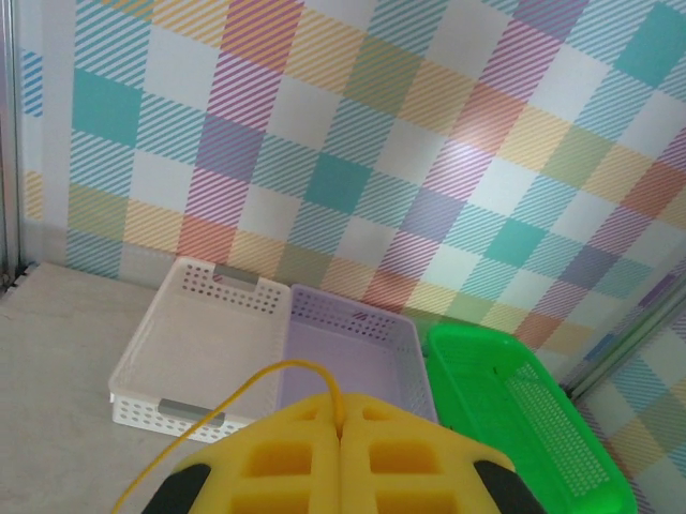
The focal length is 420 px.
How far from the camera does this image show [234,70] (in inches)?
22.49

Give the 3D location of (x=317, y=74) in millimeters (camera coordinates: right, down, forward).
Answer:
(-27, -256, 582)

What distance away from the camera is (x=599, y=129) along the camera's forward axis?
654 millimetres

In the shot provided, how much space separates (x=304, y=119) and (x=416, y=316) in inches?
17.79

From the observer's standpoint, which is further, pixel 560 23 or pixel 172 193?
pixel 172 193

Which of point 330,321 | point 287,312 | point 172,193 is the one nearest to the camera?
point 172,193

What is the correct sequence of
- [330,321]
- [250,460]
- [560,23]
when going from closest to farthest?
[250,460], [560,23], [330,321]

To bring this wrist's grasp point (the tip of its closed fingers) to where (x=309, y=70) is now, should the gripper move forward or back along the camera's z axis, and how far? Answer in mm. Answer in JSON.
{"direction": "forward", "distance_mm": 485}

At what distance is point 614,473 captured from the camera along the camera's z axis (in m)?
0.674

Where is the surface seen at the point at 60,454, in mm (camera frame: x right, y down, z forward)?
(-327, 232, 493)

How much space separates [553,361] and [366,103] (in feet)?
2.437

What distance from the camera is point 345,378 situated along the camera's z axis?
29.43 inches

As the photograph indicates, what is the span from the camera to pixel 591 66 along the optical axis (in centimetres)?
60.0

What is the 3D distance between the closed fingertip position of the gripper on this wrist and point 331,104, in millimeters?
575

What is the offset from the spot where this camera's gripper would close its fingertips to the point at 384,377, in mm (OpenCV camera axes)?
(87, 187, 692)

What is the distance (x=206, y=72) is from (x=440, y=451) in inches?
24.05

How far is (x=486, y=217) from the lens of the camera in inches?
28.84

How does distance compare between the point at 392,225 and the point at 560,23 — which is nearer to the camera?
the point at 560,23

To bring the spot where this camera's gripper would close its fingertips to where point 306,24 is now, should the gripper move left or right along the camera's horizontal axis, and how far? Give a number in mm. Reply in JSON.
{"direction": "left", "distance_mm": 41}

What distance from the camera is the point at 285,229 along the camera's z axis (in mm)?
720

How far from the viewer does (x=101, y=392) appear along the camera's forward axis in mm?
570

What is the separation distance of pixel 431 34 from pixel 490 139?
18.5 centimetres

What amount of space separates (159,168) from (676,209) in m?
0.892

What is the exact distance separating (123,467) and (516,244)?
0.703m

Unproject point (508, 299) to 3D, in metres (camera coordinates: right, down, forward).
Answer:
(0.346, 0.082, 0.845)

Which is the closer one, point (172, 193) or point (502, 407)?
point (172, 193)

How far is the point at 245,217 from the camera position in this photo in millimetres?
701
